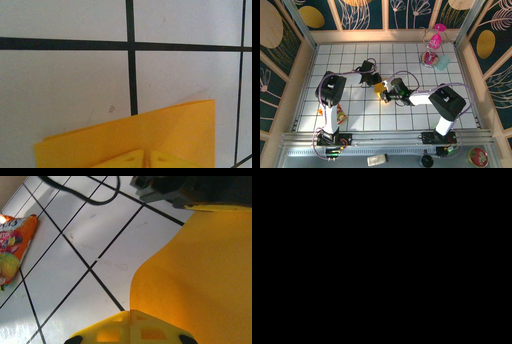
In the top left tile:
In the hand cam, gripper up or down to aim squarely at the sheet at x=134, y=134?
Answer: Up.
